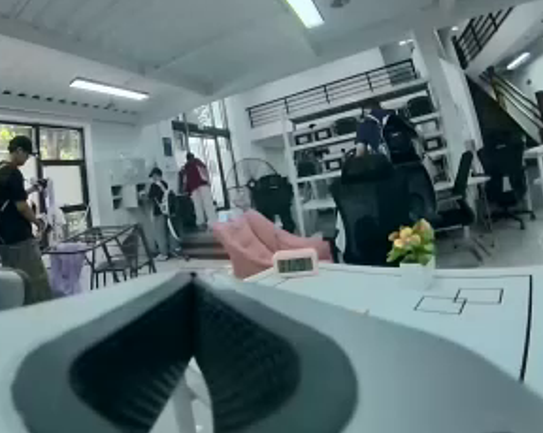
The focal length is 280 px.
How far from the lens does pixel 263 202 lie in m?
3.579

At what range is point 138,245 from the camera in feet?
8.805

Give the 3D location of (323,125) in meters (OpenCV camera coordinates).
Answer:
(0.711, -1.162, 3.662)

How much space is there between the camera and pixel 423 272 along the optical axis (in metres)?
0.648

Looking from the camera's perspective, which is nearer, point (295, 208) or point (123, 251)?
point (123, 251)

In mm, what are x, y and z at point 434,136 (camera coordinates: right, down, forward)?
(1983, -850, 3253)

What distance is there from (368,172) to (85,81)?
9.863 ft

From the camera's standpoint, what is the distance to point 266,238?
2.279 meters

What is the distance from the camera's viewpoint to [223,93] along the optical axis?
4.198 metres

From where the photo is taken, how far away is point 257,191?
11.737 feet

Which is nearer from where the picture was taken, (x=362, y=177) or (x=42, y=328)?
(x=42, y=328)

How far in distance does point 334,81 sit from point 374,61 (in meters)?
0.752

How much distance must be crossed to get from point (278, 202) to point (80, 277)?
2.376 m

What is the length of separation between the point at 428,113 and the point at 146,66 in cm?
362.8

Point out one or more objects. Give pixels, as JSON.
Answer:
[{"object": "table", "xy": [477, 320]}]

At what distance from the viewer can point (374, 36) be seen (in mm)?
3433

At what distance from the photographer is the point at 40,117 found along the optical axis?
3.368m

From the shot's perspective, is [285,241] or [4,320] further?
[285,241]
